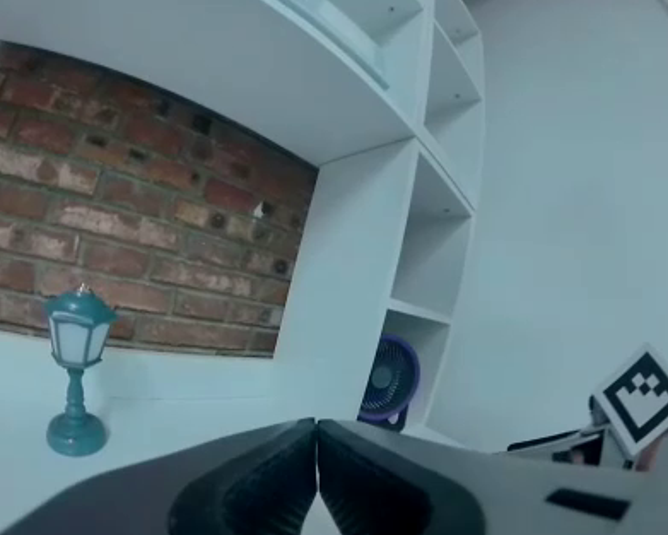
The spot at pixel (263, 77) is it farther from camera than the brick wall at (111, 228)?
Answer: No
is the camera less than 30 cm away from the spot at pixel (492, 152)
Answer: No
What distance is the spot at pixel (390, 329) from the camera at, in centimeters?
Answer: 64.8 cm
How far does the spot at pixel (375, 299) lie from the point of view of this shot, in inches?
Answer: 14.6 in
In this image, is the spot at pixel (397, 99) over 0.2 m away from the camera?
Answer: Yes
